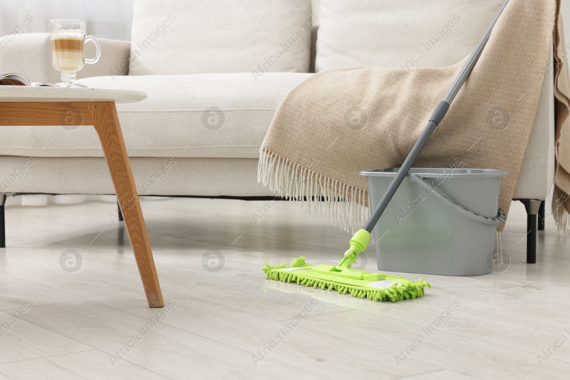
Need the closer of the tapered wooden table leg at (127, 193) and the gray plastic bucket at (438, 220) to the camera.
The tapered wooden table leg is closer.
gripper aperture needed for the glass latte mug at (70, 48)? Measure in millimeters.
About 112 mm, judging by the image.
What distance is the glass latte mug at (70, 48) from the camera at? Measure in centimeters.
Approximately 205.7 cm.
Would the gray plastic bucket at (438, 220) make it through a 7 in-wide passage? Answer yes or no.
No
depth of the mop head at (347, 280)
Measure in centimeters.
The mop head at (347, 280) sits about 199.5 cm away.
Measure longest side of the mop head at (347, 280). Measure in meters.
0.375 m.
